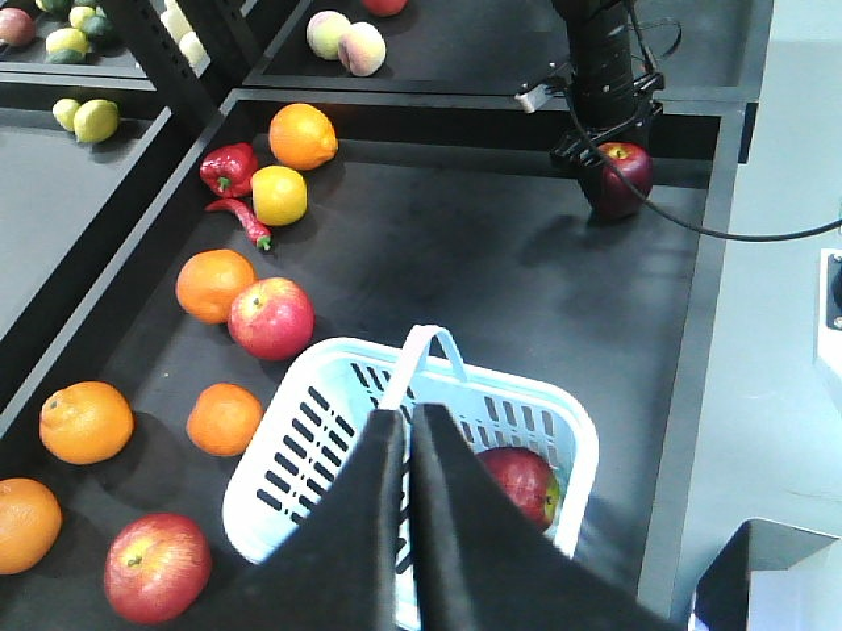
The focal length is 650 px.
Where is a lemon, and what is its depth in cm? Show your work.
Pixel: (278, 193)
Edges: (279, 166), (279, 226)
Size in the image = 226 - 166 = 60 px
Physical size: about 8.1 cm
Depth = focal length * physical size / size in the image = 650 * 8.1 / 60 = 87.8 cm
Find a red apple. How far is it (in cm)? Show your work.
Pixel: (270, 318)
Edges: (239, 345), (307, 294)
Size in the image = sqrt((307 - 239)^2 + (345 - 294)^2) = 85 px
Physical size: about 9.4 cm
Depth = focal length * physical size / size in the image = 650 * 9.4 / 85 = 71.9 cm
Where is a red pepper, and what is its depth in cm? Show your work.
Pixel: (229, 168)
Edges: (201, 178), (258, 166)
Size in the image = sqrt((258 - 201)^2 + (178 - 166)^2) = 58 px
Physical size: about 8.3 cm
Depth = focal length * physical size / size in the image = 650 * 8.3 / 58 = 93.0 cm
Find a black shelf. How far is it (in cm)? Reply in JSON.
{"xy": [461, 263], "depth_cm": 79.5}
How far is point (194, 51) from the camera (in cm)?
111.7
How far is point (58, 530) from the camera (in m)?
0.72
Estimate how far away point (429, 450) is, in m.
0.10
